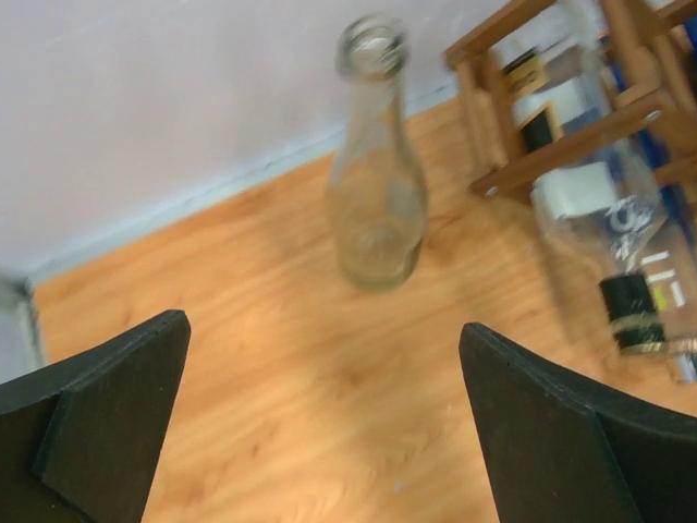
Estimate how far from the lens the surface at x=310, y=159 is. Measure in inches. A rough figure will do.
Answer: Around 21 inches.
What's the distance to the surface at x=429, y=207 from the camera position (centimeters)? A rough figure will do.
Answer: About 51 centimeters from the camera.
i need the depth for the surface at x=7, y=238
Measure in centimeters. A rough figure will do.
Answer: The depth is 46 centimeters.
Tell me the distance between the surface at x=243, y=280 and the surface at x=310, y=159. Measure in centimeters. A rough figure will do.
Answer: Estimated: 16 centimeters.
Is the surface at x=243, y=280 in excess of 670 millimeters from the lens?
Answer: no
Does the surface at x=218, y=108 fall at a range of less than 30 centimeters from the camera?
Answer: no
